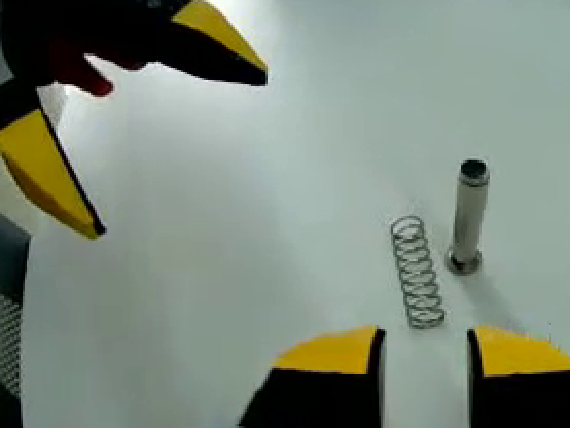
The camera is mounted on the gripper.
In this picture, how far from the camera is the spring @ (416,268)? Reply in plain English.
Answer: 7.3 inches.
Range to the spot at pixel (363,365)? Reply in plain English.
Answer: 3.8 inches, roughly.
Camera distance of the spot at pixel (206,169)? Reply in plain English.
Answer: About 10.3 inches from the camera.
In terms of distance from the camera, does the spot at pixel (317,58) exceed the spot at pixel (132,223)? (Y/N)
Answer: Y.
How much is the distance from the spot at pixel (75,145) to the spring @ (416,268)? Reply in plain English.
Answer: That's roughly 10.6 inches.
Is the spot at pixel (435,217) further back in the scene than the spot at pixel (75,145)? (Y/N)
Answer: N.
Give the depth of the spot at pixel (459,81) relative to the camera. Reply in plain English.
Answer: The camera is 10.8 inches from the spot at pixel (459,81).
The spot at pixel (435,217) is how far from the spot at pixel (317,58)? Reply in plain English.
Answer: 7.2 inches or so.
